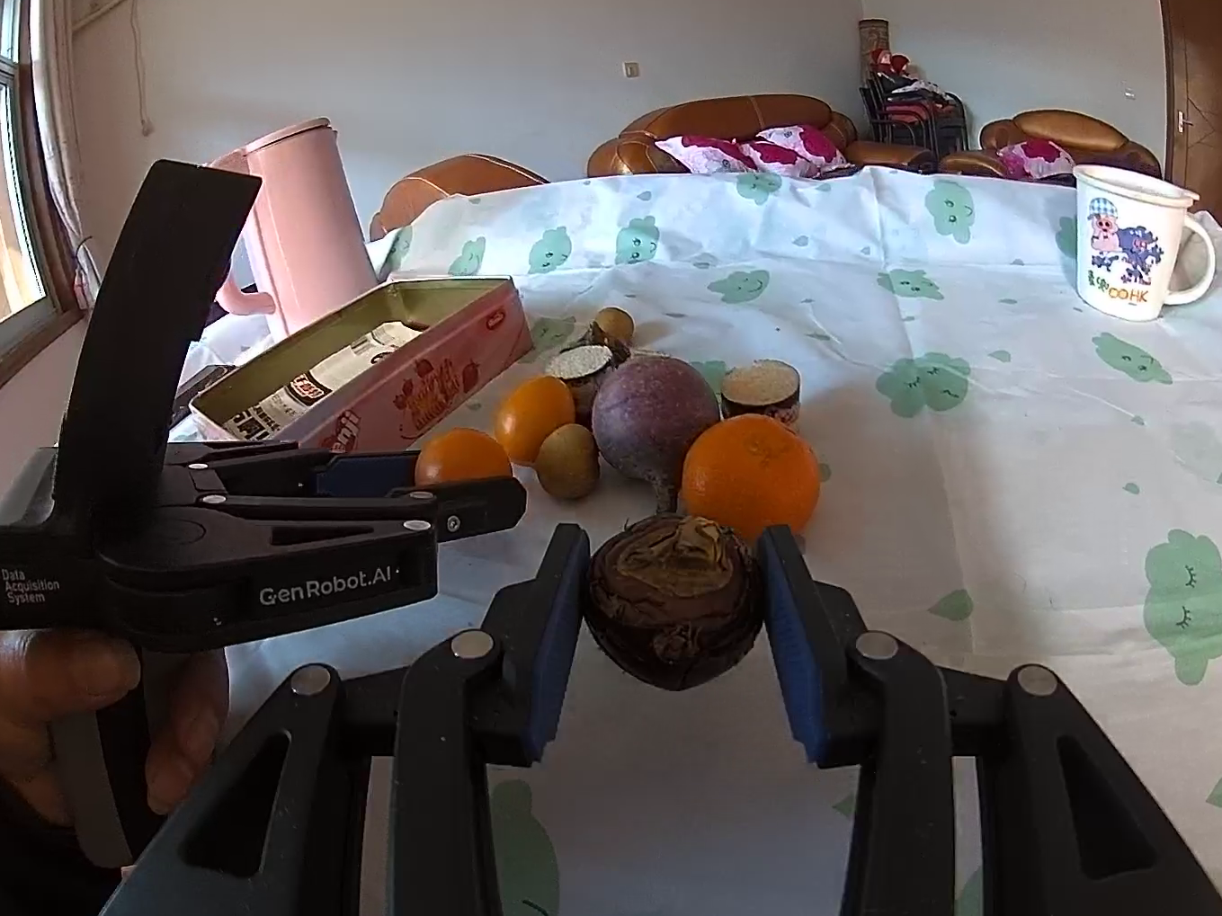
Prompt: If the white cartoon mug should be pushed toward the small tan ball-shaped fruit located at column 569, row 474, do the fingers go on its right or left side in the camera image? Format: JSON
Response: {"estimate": "right"}

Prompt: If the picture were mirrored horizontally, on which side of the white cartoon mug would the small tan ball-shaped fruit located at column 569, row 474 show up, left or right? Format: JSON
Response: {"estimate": "right"}

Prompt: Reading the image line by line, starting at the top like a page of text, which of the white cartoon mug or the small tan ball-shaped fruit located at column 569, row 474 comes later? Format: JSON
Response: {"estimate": "the small tan ball-shaped fruit"}

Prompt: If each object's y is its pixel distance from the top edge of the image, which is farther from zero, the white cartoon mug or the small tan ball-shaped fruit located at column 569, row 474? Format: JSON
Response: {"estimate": "the small tan ball-shaped fruit"}

